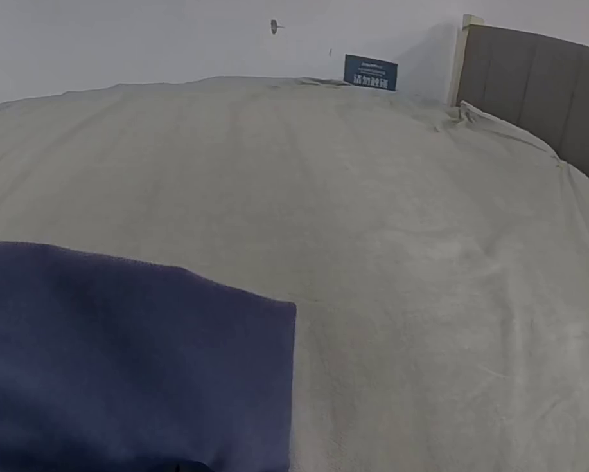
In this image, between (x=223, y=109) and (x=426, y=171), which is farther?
(x=223, y=109)

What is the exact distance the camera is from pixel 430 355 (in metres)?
0.191

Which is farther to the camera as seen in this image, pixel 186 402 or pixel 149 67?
pixel 149 67

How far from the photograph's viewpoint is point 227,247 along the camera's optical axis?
242 mm

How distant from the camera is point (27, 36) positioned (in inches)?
32.74

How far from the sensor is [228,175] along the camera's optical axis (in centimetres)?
34.2

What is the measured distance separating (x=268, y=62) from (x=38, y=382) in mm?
1118

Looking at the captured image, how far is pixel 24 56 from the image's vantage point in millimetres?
858

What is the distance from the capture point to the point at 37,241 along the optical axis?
215 mm

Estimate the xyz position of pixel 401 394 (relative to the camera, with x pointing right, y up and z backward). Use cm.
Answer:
(5.6, -7.3, -16.6)

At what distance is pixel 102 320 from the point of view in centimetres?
11.9

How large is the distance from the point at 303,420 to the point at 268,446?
2.6 centimetres

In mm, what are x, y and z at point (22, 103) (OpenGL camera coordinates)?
(-680, 397, -756)

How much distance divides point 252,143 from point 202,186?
140 millimetres

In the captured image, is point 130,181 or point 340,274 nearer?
point 340,274

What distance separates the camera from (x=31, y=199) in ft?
0.865

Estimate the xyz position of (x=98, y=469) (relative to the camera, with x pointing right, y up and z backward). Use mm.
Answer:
(-64, -80, -94)

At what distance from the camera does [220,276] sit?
0.216 metres

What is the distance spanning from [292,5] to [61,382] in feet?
3.792

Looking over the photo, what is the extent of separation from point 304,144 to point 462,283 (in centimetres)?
26.6

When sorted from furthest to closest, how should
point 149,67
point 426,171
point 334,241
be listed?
1. point 149,67
2. point 426,171
3. point 334,241

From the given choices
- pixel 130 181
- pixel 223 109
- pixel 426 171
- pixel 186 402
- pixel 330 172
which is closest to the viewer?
pixel 186 402

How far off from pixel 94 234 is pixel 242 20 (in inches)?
38.70
